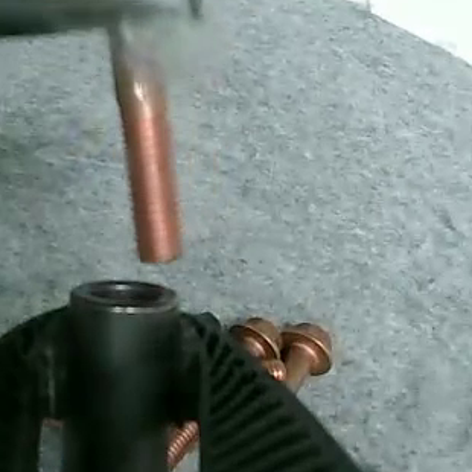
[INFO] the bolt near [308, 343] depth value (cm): 23
